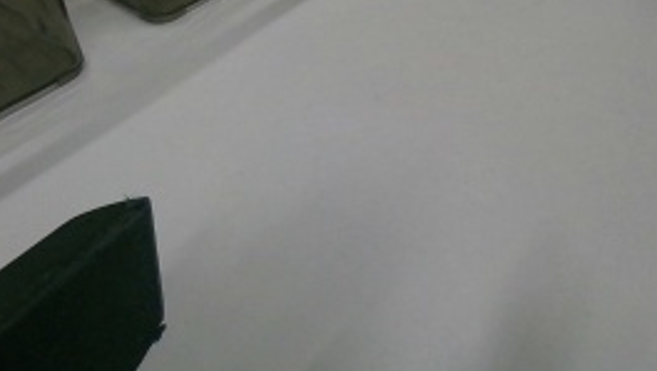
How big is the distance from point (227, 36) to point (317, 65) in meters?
0.041

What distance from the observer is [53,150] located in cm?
18.1

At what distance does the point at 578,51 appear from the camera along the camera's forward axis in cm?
22.3

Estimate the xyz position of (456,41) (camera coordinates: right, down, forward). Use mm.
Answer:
(55, -61, 225)

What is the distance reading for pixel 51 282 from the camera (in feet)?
0.224

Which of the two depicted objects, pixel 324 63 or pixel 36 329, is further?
pixel 324 63

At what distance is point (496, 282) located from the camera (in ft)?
0.498

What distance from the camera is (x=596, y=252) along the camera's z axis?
0.158m

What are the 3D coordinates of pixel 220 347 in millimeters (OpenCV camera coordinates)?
(-27, 41, 140)

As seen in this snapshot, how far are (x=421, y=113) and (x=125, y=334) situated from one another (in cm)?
13.9

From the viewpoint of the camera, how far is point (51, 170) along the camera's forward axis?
17.6cm

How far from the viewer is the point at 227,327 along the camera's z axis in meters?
0.143

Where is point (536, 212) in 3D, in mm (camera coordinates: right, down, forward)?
(66, 9, 168)

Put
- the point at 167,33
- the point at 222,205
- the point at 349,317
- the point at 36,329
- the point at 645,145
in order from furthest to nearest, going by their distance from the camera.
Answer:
the point at 167,33
the point at 645,145
the point at 222,205
the point at 349,317
the point at 36,329

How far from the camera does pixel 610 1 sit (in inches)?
9.81

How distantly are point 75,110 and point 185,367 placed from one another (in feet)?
0.342

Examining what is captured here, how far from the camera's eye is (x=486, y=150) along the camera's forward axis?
0.184 metres

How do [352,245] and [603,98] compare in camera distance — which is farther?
[603,98]

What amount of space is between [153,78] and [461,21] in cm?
13.1

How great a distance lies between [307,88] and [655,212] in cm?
12.8

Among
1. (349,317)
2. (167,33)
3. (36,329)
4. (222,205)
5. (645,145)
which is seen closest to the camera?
(36,329)

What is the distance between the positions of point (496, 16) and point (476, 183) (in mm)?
102

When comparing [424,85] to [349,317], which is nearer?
[349,317]
